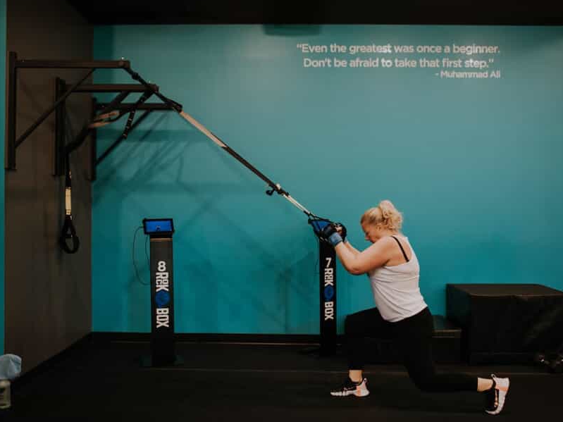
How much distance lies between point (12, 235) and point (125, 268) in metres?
1.36

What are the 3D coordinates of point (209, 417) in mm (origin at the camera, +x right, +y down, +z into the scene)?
(-427, 1226, 3016)

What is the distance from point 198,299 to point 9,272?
1.71 meters

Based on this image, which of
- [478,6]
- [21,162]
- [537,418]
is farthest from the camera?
[478,6]

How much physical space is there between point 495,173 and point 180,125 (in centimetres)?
293

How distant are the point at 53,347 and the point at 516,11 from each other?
4.85m

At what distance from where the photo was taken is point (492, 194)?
464 centimetres

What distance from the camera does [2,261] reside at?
133 inches

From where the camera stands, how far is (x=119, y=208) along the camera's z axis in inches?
186

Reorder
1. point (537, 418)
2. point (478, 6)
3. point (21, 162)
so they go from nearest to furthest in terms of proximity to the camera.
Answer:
point (537, 418) < point (21, 162) < point (478, 6)

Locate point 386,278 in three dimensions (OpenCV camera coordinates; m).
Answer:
(0.62, 0.40, 3.00)

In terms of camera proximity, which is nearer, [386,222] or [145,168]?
[386,222]

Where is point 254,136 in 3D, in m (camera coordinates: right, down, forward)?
(-0.25, -0.69, 4.68)

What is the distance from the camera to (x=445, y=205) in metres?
4.65

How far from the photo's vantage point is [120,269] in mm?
4725

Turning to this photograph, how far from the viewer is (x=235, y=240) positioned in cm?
470

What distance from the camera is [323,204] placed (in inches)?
184

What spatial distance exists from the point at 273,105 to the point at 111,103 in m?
1.46

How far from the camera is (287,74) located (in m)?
4.68

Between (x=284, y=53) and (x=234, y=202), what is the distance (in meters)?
1.45

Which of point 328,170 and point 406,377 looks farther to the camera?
point 328,170

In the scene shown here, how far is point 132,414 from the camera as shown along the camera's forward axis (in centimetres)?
305
